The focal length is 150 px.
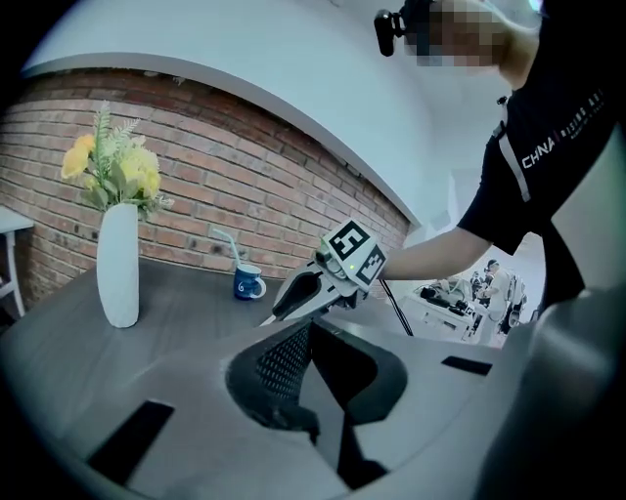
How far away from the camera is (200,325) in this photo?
0.776 ft

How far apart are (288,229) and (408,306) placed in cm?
134.9

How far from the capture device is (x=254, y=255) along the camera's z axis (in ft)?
1.97

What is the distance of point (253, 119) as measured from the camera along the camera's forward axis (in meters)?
0.47

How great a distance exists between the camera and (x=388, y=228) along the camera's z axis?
114.8 cm

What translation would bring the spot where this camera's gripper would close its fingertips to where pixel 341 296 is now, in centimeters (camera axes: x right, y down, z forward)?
(3.5, 2.0, 10.2)

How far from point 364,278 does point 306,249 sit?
1.808 ft

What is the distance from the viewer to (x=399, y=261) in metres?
0.28

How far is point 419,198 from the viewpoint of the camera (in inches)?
43.87

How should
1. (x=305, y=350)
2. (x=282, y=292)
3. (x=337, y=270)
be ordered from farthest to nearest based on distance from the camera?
1. (x=282, y=292)
2. (x=337, y=270)
3. (x=305, y=350)

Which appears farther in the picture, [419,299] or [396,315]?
[419,299]

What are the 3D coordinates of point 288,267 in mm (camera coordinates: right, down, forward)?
(-119, 95, 701)

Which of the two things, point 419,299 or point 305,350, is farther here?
point 419,299

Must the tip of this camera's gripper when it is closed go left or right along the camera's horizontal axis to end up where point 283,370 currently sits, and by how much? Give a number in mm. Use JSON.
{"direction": "left", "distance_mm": 25}

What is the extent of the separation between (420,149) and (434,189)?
0.43 metres

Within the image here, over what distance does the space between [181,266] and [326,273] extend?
0.55 metres

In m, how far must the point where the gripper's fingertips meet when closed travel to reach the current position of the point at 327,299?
0.10

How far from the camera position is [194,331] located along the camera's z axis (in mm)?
215

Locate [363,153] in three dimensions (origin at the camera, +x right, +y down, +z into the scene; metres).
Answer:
(0.251, -0.467, 0.642)

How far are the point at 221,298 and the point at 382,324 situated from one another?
562mm

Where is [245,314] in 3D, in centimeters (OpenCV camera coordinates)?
(-16.9, 17.2, 33.7)

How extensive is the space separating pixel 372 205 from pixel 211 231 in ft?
3.13

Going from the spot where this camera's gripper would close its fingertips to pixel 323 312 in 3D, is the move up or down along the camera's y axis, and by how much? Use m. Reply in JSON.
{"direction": "down", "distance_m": 0.047}

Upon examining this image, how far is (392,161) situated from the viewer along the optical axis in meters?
0.80

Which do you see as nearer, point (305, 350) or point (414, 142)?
point (305, 350)

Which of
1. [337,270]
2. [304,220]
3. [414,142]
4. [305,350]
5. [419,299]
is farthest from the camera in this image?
[419,299]

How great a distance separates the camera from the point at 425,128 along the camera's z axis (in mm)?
1104
